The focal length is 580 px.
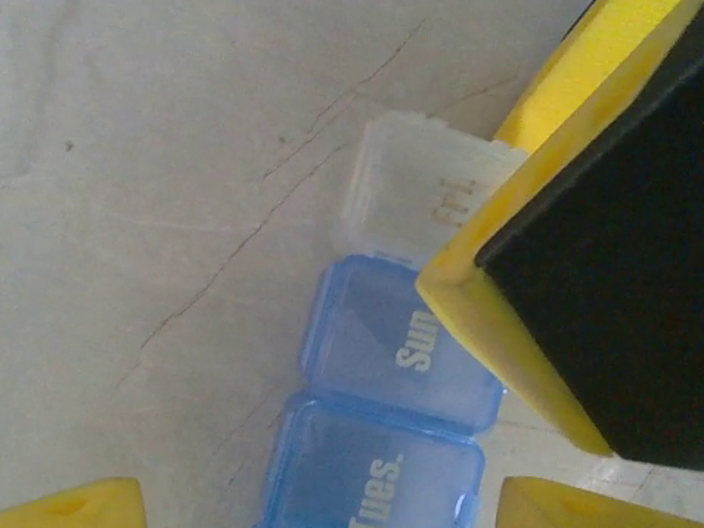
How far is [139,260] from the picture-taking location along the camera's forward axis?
122mm

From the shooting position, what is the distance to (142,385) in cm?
12.0

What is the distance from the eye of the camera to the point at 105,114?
0.403 feet

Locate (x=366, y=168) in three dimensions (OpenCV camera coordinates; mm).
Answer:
(3, -19, 116)

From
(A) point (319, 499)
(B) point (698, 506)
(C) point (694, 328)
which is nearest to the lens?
(C) point (694, 328)

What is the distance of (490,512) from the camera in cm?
13.5

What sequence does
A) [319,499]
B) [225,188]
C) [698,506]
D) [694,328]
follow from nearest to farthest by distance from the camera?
[694,328]
[319,499]
[225,188]
[698,506]

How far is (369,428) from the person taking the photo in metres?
0.11

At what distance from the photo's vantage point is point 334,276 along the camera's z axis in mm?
111

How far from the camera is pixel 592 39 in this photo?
0.11 m

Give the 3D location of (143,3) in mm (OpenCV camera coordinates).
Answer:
(-46, -57, 127)

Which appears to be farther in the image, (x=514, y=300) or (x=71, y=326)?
(x=71, y=326)

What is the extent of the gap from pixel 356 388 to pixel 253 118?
6.4 centimetres

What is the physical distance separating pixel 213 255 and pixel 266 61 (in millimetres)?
46

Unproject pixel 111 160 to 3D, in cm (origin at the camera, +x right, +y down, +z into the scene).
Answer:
(-5.2, -2.2, 12.2)

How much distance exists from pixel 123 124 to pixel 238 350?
55 mm

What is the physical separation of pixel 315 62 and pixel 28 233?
7.3 cm

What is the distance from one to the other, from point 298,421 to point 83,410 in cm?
4.8

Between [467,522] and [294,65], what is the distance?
10.4 centimetres

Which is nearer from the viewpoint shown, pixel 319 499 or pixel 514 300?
pixel 514 300

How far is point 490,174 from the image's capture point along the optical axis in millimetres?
118

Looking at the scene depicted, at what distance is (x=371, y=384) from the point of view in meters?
0.11
